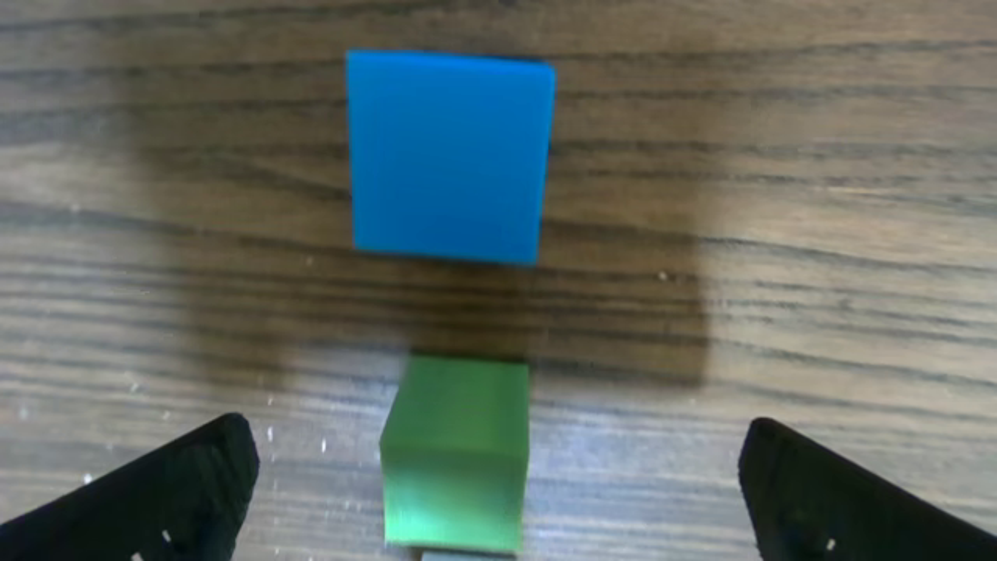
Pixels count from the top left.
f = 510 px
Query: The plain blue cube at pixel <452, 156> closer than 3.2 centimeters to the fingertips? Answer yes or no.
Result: no
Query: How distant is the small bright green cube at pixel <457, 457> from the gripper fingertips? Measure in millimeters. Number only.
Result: 12
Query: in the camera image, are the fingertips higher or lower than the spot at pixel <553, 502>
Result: higher
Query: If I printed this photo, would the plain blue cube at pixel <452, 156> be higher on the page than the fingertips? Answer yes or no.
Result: yes
